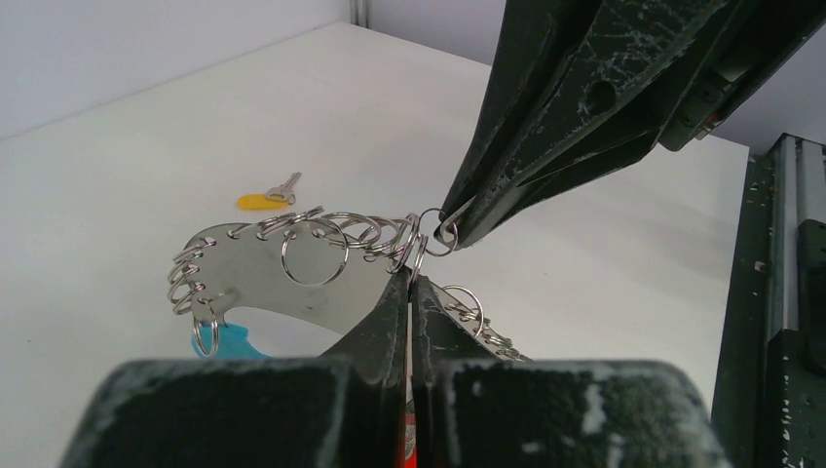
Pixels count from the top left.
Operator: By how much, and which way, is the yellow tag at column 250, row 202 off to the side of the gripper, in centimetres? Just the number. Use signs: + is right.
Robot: -15.4
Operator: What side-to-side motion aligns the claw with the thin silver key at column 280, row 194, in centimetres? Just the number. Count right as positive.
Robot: -12.8
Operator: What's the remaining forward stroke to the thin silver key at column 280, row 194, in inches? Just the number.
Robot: 8.2
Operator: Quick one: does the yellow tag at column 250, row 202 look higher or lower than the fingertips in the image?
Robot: higher
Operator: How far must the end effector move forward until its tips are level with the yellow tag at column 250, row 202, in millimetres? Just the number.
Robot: 198
